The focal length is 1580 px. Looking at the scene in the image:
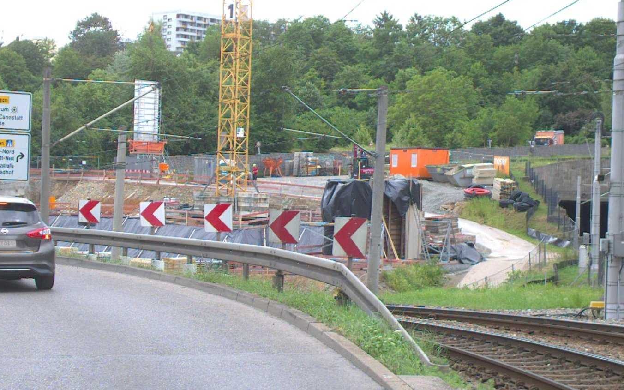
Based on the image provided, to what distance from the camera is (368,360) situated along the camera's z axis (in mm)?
15502

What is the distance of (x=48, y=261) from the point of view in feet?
79.5

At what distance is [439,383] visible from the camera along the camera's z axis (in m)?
14.7

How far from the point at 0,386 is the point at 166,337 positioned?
4809 millimetres

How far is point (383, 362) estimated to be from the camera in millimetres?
15823

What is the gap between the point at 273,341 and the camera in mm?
18062

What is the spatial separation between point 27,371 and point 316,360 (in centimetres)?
306

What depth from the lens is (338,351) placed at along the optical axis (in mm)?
16972

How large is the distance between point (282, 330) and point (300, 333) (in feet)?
1.17

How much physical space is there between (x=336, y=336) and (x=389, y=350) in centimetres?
146

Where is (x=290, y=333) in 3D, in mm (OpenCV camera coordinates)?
(-263, 1668, 19095)

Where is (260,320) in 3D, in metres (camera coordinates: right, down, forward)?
(-0.69, 1.65, 20.95)

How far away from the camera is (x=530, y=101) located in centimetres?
3278

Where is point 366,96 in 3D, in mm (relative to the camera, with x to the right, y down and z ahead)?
(1074, -1942, 31454)

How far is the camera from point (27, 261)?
79.5ft

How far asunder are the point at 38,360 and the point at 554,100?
19056mm

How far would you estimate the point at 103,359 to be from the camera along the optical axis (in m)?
15.9
